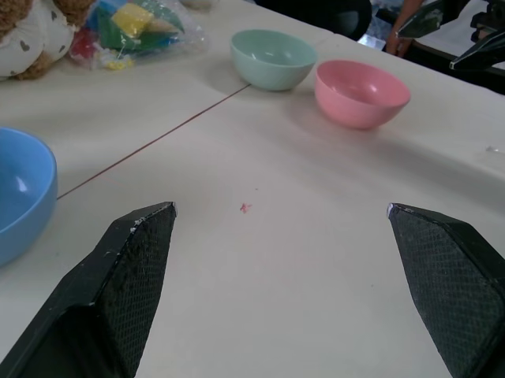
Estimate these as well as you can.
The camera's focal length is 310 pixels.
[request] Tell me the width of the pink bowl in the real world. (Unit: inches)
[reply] 4.4 in
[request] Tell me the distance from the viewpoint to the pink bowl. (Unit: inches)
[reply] 17.6 in
